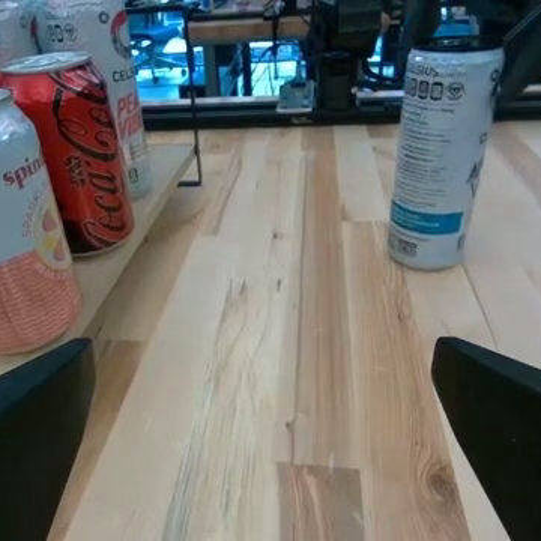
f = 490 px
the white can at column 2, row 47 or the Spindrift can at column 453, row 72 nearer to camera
Spindrift can
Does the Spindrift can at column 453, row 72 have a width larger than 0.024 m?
Yes
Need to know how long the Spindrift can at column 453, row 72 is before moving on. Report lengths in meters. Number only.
0.164
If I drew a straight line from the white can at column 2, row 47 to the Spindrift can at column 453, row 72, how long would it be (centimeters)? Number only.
31.3
